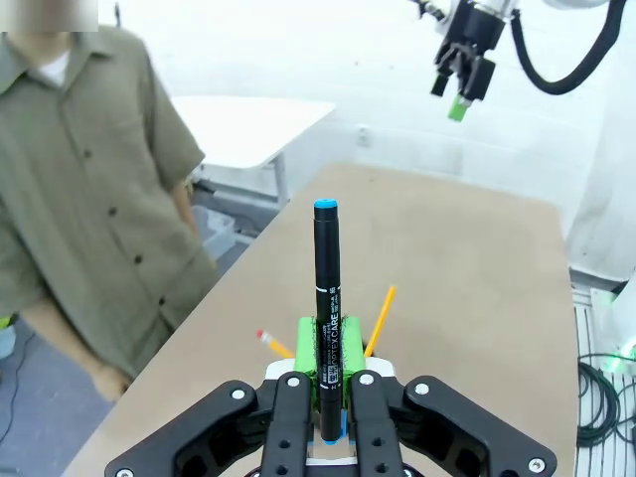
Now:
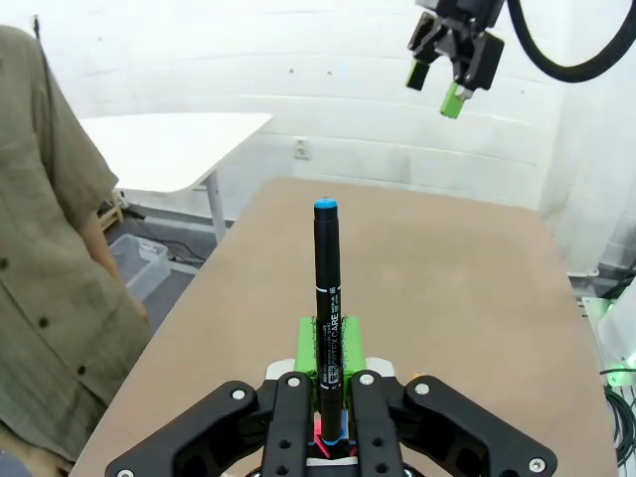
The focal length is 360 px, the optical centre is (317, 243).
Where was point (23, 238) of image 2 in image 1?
[129, 194]
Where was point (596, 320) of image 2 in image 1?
[600, 311]
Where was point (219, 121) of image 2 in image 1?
[287, 109]
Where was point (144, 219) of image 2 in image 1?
[214, 193]
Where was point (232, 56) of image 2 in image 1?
[300, 48]
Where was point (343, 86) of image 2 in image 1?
[403, 81]
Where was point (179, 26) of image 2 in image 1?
[251, 18]
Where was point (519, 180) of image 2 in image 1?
[565, 180]
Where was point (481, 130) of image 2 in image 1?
[530, 130]
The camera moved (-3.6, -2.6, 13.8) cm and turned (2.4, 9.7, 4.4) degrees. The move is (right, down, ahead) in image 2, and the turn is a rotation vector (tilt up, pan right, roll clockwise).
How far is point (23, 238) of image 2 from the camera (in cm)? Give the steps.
Match in image 1: (129, 194)
Lens distortion: too large to triangulate
Depth by eye ≈ 33.9 cm
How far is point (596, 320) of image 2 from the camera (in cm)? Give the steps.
Match in image 1: (600, 311)
Lens distortion: too large to triangulate
Depth by eye ≈ 57.4 cm
